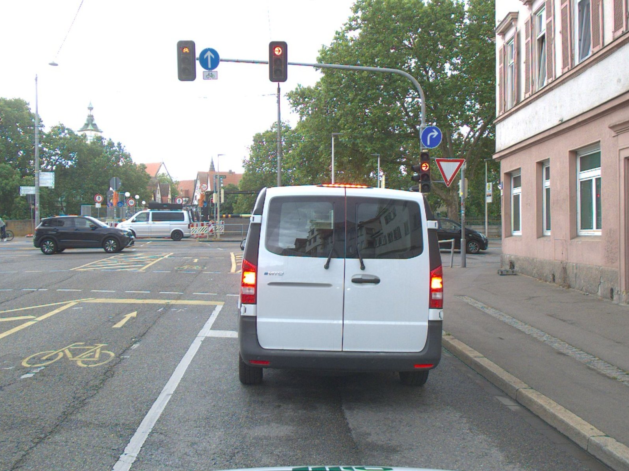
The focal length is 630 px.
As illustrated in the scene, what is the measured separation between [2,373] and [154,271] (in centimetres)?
1154

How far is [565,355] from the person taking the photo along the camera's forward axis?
24.8ft

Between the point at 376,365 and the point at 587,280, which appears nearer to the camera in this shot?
the point at 376,365

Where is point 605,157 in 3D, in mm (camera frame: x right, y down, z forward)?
(5652, -1447, 12391)

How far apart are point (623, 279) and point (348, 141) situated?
103 feet

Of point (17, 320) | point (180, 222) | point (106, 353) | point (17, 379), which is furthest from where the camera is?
point (180, 222)

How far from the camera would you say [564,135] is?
1444 centimetres

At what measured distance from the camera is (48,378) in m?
6.30

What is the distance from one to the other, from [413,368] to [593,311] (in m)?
6.64

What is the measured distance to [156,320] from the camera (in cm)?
995

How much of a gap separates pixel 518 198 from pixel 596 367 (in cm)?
1273

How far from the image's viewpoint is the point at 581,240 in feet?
44.5

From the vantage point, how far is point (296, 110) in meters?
44.9

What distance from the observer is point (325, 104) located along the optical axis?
4307cm

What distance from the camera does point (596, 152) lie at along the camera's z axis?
13307 mm

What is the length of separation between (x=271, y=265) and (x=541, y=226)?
12.4 meters

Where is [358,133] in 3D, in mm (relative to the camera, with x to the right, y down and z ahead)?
(2906, -6419, 41861)

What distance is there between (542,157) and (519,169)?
2.30 m

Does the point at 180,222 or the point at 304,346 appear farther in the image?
the point at 180,222

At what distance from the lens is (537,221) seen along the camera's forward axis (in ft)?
53.4

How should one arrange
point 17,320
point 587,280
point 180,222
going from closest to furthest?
1. point 17,320
2. point 587,280
3. point 180,222

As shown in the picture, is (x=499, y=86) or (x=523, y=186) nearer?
(x=523, y=186)

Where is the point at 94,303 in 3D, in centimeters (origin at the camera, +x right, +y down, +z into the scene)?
(-397, 117, 1140)
